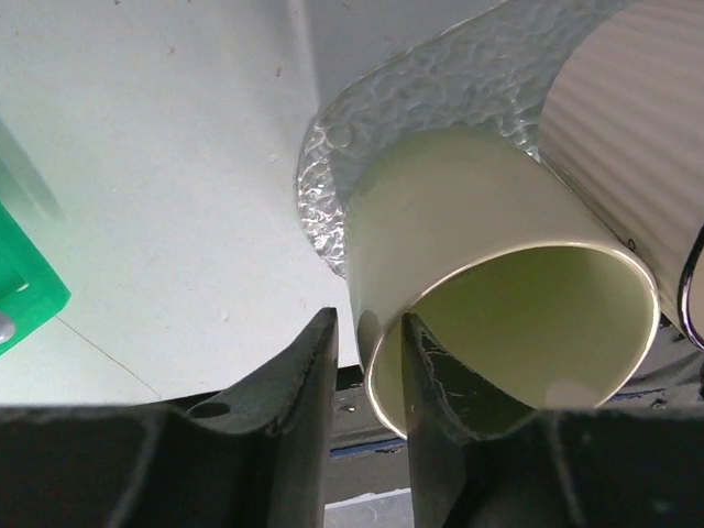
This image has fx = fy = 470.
depth reading for pixel x=648, y=83 ... 13 cm
viewer distance to pixel x=73, y=293 ... 21 cm
pixel x=679, y=184 depth from viewpoint ... 11 cm
depth of pixel x=441, y=245 ... 12 cm
